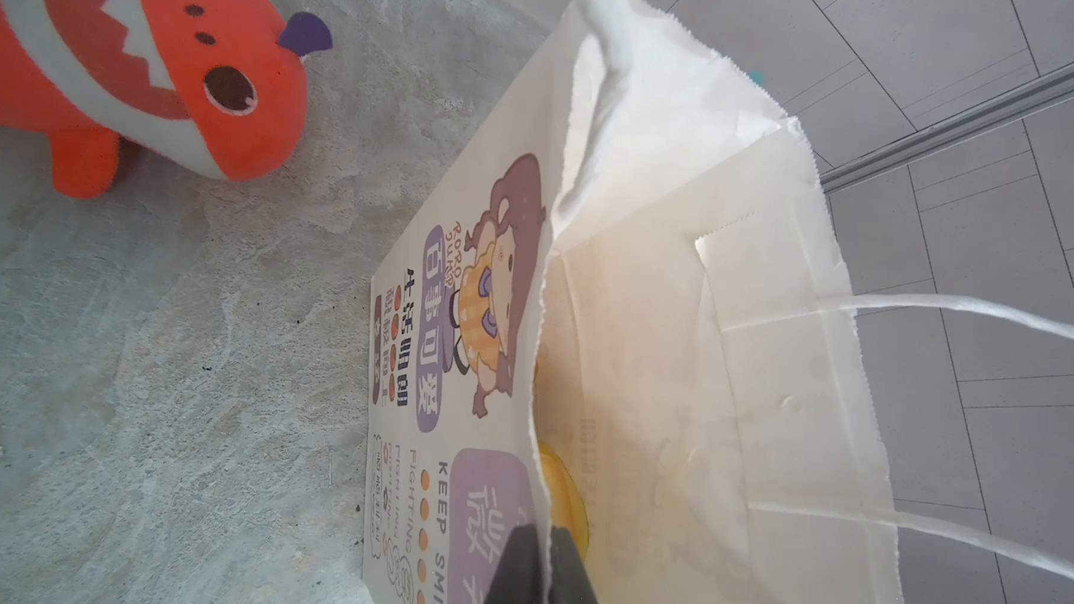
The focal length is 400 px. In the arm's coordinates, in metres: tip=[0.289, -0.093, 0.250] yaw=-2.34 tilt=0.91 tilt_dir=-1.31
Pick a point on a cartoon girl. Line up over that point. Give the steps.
Cartoon girl: pixel (489, 300)
Going straight down, the gripper lands at: (476, 512)
Offset right in the picture ≈ -0.005 m (measured parallel to the ground, though from here the point appears right of the landing spot)
Offset up in the picture ≈ 0.057 m
Picture right, in the arm's axes = (cos(yaw), sin(yaw)) = (cos(-2.34), sin(-2.34)) = (-0.696, -0.718)
Picture up, in the arm's axes = (-sin(yaw), cos(yaw)) = (0.718, -0.696)
Move = offset right · picture right + offset up · picture up = -0.005 · (-0.696, -0.718) + 0.057 · (0.718, -0.696) = (0.044, -0.036) m
New position = tip + move = (0.289, -0.093) + (0.044, -0.036) = (0.333, -0.129) m
Length of the move = √(0.044² + (-0.036)²) = 0.057 m
Lined up before the move (within 0.02 m)? 0.057 ≥ 0.02, so no
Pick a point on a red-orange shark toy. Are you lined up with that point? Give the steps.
Red-orange shark toy: pixel (141, 43)
Going straight down, the gripper lands at: (476, 512)
Offset right in the picture ≈ -0.133 m
Offset up in the picture ≈ 0.195 m
Picture right, in the arm's axes = (cos(yaw), sin(yaw)) = (cos(-2.34), sin(-2.34)) = (-0.696, -0.718)
Picture up, in the arm's axes = (-sin(yaw), cos(yaw)) = (0.718, -0.696)
Move = offset right · picture right + offset up · picture up = -0.133 · (-0.696, -0.718) + 0.195 · (0.718, -0.696) = (0.233, -0.040) m
New position = tip + move = (0.289, -0.093) + (0.233, -0.040) = (0.522, -0.133) m
Length of the move = √(0.233² + (-0.040)²) = 0.236 m
Lined up (within 0.02 m)? 0.236 ≥ 0.02, so no
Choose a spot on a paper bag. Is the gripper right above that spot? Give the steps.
Paper bag: pixel (667, 374)
Going straight down, the gripper lands at: (476, 512)
Offset right in the picture ≈ 0.139 m
Offset up in the picture ≈ 0.051 m
Picture right, in the arm's axes = (cos(yaw), sin(yaw)) = (cos(-2.34), sin(-2.34)) = (-0.696, -0.718)
Picture up, in the arm's axes = (-sin(yaw), cos(yaw)) = (0.718, -0.696)
Move = offset right · picture right + offset up · picture up = 0.139 · (-0.696, -0.718) + 0.051 · (0.718, -0.696) = (-0.060, -0.135) m
New position = tip + move = (0.289, -0.093) + (-0.060, -0.135) = (0.229, -0.228) m
Length of the move = √((-0.060)² + (-0.135)²) = 0.148 m
Lined up (within 0.02 m)? 0.148 ≥ 0.02, so no
